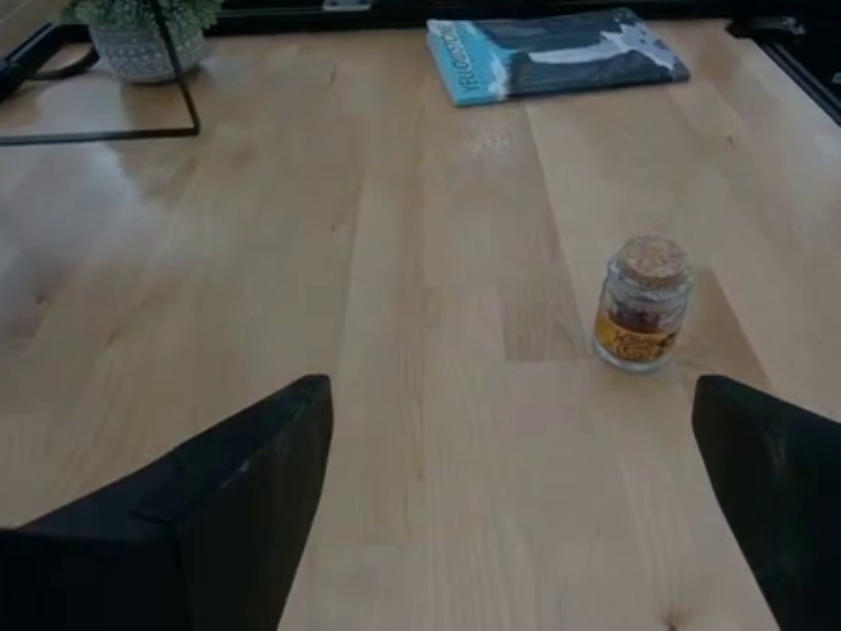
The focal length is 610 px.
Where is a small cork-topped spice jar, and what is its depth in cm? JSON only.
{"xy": [646, 286], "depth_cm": 27.1}
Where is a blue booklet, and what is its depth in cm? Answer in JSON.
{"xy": [504, 59], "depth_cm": 55.7}
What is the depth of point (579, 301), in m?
0.337
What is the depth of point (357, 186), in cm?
42.4
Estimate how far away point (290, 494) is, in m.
0.088
